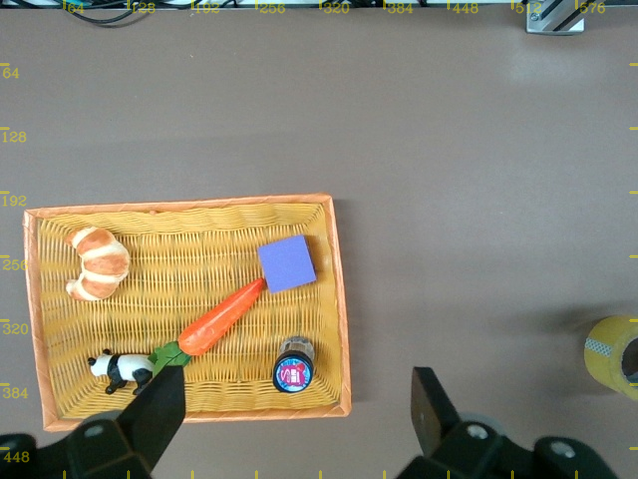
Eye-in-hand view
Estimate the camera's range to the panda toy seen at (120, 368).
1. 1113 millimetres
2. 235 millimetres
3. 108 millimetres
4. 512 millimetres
4
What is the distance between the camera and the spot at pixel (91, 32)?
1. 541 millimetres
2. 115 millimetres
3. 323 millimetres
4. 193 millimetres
1
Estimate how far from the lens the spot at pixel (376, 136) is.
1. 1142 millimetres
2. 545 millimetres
2
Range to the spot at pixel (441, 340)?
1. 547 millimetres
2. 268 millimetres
1
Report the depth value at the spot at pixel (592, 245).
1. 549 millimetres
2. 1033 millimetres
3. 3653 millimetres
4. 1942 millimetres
1
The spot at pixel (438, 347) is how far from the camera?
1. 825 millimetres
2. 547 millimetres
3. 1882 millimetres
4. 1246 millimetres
2
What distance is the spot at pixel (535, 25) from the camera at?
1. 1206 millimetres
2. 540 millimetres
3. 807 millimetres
2
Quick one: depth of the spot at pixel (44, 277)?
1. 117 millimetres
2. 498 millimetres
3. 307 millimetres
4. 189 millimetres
2
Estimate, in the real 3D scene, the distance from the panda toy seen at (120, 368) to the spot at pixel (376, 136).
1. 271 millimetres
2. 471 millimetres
2
